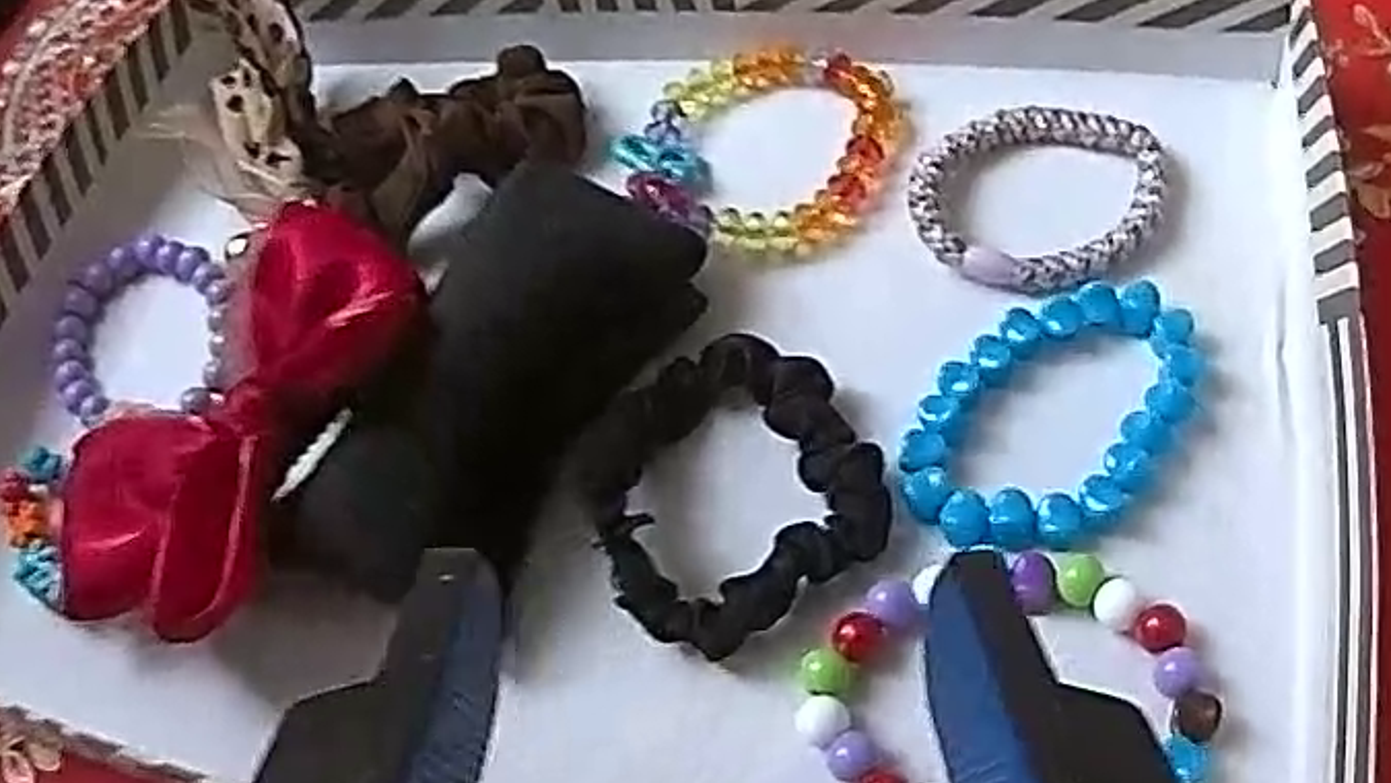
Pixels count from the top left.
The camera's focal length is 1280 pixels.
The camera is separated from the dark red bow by 0.236m.
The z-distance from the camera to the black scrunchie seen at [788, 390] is 0.262m.
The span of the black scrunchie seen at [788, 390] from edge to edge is 0.056m.
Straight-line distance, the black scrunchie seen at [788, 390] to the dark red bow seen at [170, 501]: 0.128m.
